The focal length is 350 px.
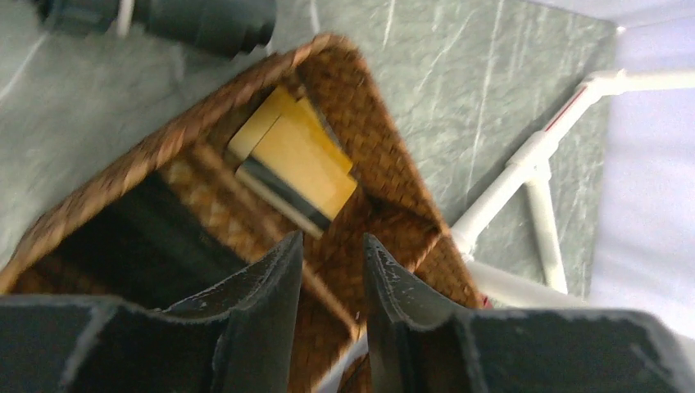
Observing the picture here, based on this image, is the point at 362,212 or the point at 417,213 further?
the point at 362,212

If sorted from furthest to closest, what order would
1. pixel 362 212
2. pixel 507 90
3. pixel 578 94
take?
pixel 578 94 > pixel 507 90 > pixel 362 212

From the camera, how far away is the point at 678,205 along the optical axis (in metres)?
0.579

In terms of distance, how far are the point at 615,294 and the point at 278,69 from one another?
79.2cm

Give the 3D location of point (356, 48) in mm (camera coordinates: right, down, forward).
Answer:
(5, -76, 178)

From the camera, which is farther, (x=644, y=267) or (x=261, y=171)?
(x=644, y=267)

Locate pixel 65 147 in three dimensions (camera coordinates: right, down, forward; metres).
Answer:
(-0.147, -0.027, 0.183)

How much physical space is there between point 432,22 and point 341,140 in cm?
14.8

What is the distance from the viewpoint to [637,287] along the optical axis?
2.109 feet

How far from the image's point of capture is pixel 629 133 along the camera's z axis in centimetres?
61.5

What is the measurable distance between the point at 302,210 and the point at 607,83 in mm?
473

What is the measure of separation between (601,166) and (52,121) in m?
0.728

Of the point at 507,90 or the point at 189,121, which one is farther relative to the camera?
the point at 507,90

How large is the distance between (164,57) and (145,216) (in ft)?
0.304

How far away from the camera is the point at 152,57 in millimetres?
199

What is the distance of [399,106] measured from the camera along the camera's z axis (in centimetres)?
31.0

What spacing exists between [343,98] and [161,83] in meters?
0.108

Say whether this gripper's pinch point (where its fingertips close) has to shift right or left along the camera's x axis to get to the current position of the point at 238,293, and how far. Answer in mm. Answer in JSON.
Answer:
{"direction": "left", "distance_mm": 19}

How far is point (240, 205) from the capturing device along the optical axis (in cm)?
23.6

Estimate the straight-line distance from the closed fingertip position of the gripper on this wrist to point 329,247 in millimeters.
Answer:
141

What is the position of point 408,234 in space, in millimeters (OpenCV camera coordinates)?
(46, 27, 263)

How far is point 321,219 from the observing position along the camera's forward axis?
0.275 metres

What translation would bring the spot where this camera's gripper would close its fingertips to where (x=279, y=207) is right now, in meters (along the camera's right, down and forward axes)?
(-0.041, -0.011, 0.103)

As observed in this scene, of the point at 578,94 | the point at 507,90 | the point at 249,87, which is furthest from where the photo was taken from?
the point at 578,94

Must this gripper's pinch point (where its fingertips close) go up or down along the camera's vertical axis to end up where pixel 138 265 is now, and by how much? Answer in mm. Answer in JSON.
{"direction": "down", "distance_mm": 22}

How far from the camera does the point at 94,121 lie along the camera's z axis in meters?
0.188

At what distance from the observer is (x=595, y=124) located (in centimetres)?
56.1
